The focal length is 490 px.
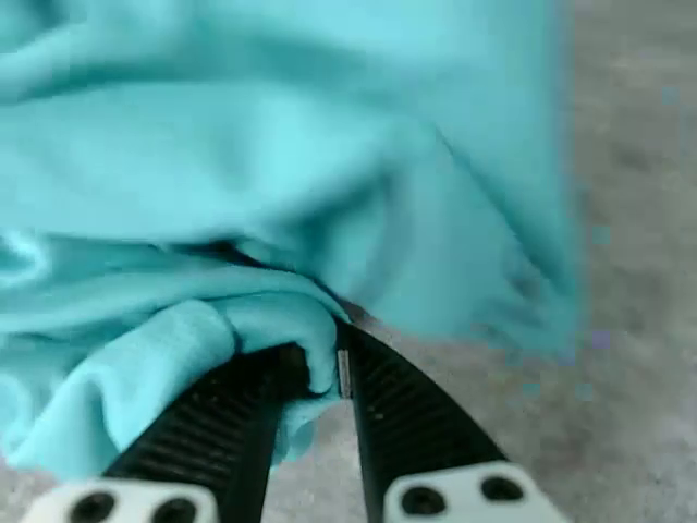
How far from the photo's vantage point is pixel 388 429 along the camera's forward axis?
0.09 meters

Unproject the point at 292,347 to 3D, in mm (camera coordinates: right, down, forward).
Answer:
(-11, 22, 121)

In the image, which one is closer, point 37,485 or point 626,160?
point 626,160

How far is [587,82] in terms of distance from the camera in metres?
0.13

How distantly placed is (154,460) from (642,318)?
6.09 inches

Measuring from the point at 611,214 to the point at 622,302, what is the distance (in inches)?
1.28

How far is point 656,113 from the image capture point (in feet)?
0.45

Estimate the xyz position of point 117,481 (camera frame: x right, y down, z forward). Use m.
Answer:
(-0.034, 0.035, 0.076)

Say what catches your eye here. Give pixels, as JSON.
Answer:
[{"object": "teal shirt", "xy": [328, 163]}]

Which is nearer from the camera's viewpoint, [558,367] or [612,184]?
[612,184]

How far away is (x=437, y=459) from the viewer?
0.08m

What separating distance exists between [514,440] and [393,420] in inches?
4.49

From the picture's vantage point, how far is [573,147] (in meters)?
0.14

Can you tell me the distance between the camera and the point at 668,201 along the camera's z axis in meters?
0.15

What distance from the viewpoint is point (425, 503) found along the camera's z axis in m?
0.07

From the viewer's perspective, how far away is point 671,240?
0.497 ft

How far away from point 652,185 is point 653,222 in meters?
0.01

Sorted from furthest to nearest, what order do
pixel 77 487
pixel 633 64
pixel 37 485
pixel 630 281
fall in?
pixel 37 485
pixel 630 281
pixel 633 64
pixel 77 487
